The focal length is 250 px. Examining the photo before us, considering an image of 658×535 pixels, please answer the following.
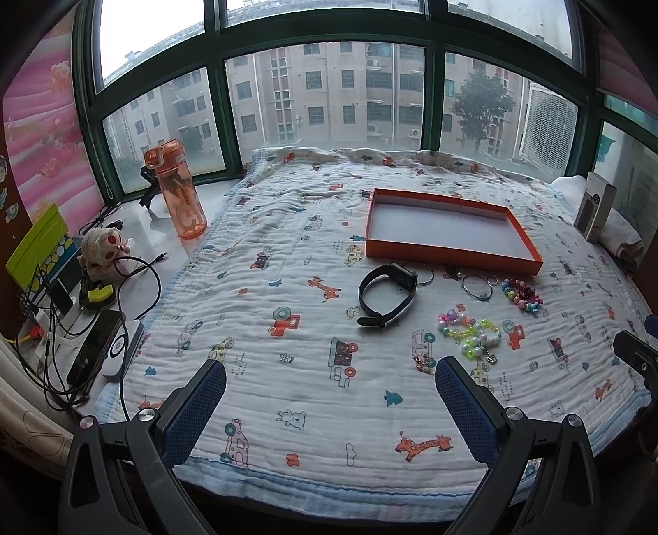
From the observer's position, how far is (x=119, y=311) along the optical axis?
32.4 centimetres

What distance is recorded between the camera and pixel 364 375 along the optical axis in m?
0.240

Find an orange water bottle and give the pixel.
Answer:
(177, 194)

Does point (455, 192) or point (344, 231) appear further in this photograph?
point (455, 192)

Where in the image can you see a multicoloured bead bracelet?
(522, 296)

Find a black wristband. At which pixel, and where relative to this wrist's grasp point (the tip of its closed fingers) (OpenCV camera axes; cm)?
(385, 294), offset (7.1, -2.4, 18.6)

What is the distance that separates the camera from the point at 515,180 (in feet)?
1.966

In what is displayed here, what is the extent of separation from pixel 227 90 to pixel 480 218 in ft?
2.485

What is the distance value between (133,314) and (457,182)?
0.779 m

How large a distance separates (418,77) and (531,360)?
2.347ft

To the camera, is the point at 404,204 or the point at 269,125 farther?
the point at 269,125

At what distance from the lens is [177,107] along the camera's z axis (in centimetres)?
55.5

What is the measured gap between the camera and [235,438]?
0.191 meters

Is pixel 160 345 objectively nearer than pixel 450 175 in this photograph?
Yes

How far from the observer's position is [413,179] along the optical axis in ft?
1.890

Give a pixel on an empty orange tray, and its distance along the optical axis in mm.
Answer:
[452,255], 335 mm

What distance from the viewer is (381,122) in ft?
1.986

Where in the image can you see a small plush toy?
(103, 247)

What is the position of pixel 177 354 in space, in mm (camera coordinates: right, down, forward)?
(-191, 85, 268)

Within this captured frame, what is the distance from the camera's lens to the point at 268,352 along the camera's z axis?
10.43 inches

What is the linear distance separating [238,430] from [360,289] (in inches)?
8.43

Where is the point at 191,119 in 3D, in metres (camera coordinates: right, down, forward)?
(-0.445, -0.539, 0.593)
